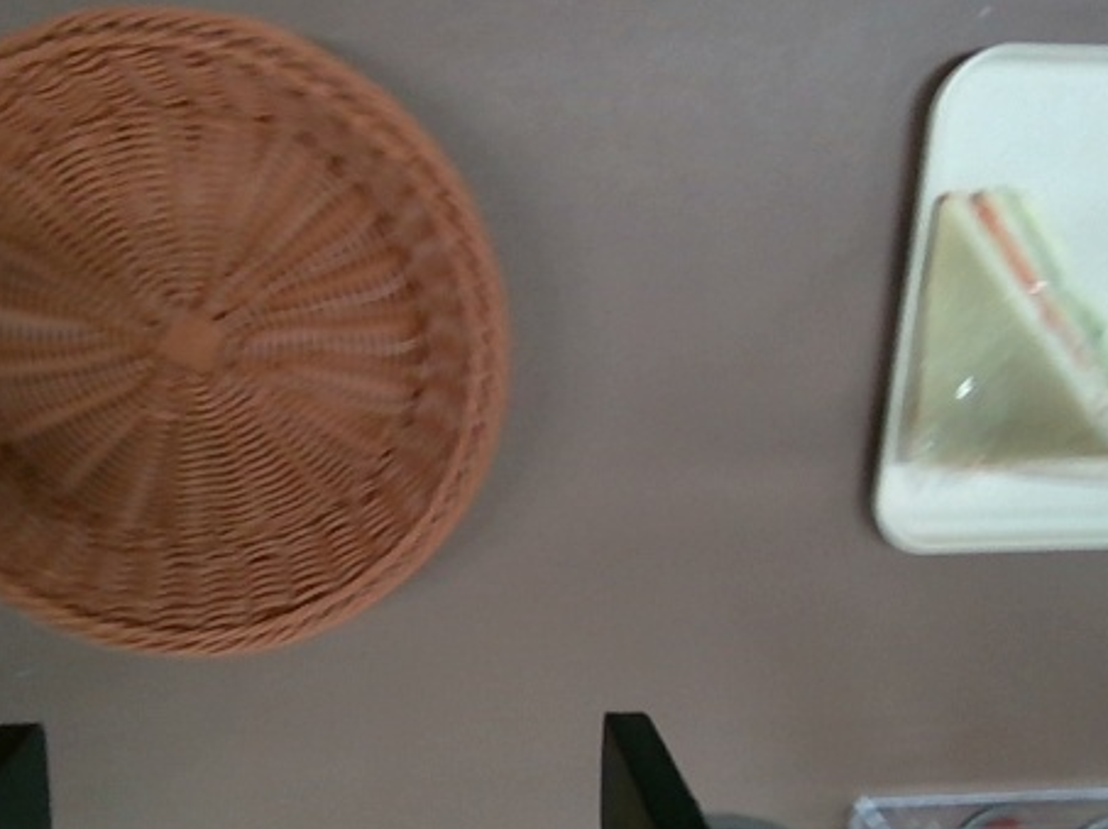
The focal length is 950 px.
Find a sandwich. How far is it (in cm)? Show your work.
Position in the image: (1016, 387)
Edges: (1033, 468), (1041, 231)
Size in the image = √((1041 − 1033)² + (468 − 231)²) = 237 px
Actual size ≈ 13.1 cm
Depth = focal length × actual size ÷ size in the image = 950 × 13.1 ÷ 237 = 52.5 cm
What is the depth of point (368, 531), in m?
0.470
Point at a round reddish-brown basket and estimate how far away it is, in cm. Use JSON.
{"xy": [169, 346], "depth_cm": 45.9}
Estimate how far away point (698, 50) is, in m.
0.452
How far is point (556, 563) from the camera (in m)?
0.523
